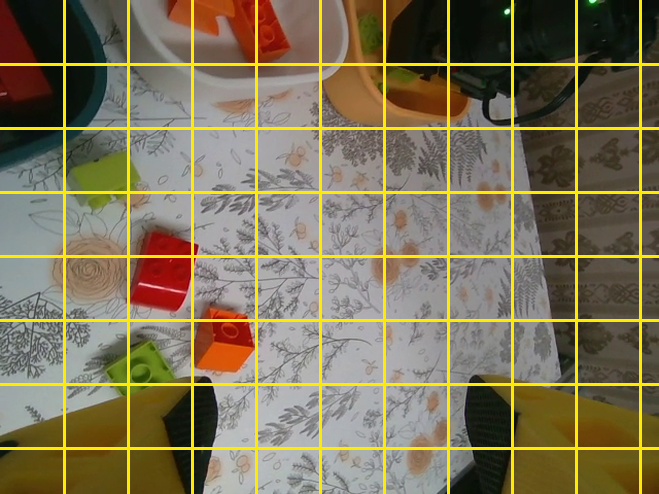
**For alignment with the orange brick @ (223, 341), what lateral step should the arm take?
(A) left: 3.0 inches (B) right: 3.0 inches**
A

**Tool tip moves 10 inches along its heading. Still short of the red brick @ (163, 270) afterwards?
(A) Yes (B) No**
B

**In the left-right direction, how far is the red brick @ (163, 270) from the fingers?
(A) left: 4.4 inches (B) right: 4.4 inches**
A

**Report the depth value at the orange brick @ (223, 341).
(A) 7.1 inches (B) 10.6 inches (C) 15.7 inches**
B

